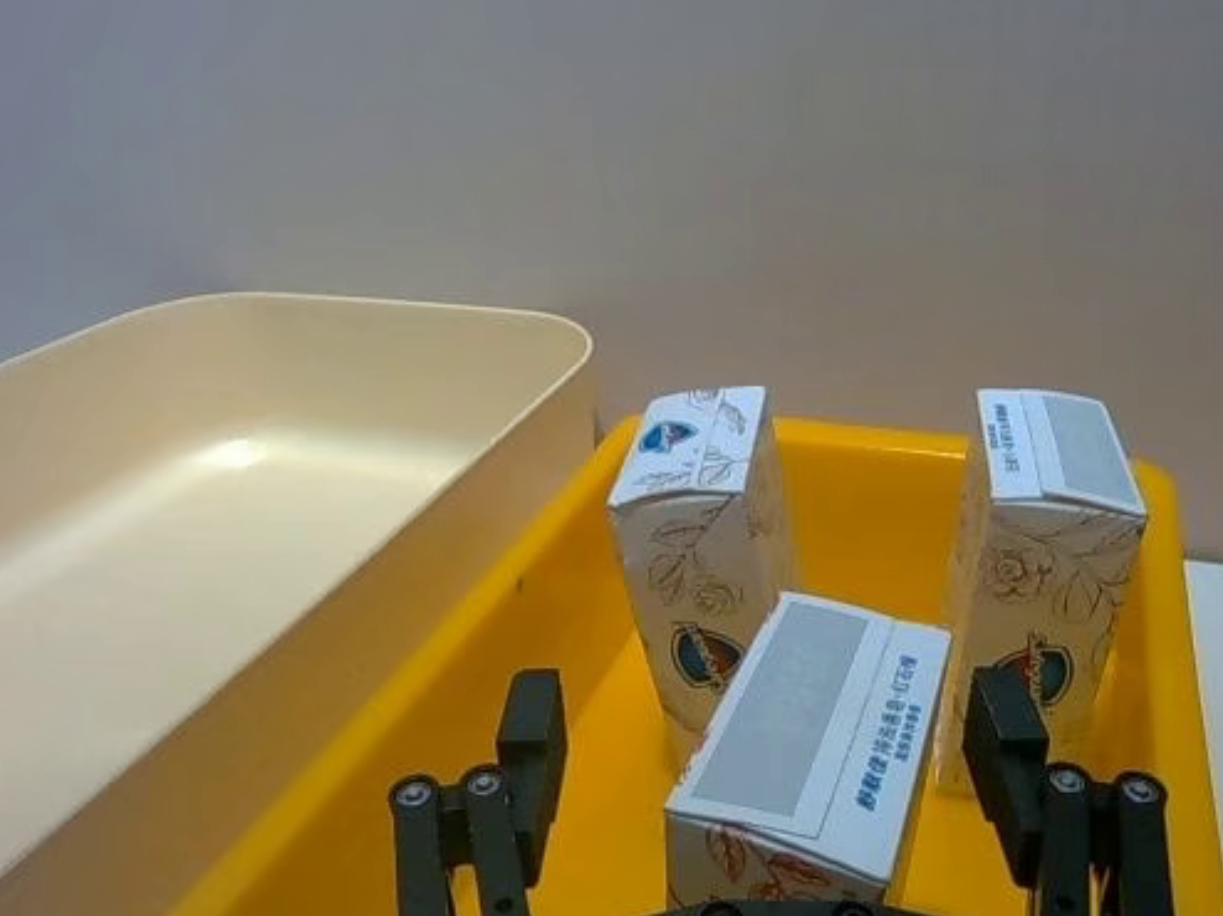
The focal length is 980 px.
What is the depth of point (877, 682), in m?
0.170
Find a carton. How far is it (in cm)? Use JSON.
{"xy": [793, 800], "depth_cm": 14.8}
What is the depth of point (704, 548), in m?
0.235
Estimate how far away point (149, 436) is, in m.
0.464
